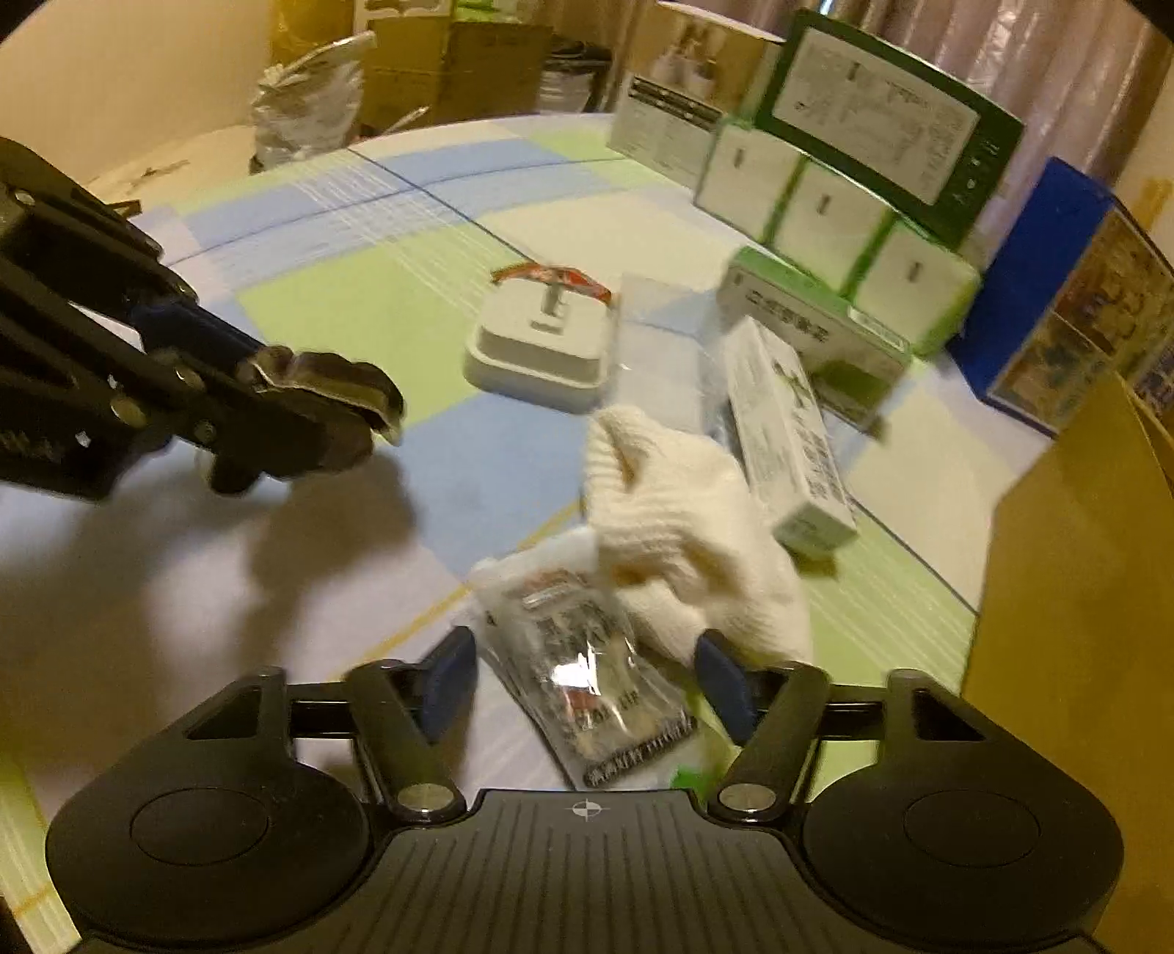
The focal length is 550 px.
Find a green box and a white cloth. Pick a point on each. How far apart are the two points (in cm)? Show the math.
Green box: pixel (878, 114), depth ~ 29.9 cm
White cloth: pixel (695, 561), depth ~ 16.0 cm
Difference across the image ~ 37.6 cm
Depth difference = 29.9 - 16.0 = 13.9 cm
Straight-line distance = sqrt(difference across the image**2 + depth difference**2) = sqrt(37.6**2 + 13.9**2) = 40.1 cm
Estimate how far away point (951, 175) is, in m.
0.291
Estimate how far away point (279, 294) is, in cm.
25.0
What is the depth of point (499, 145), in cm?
45.1
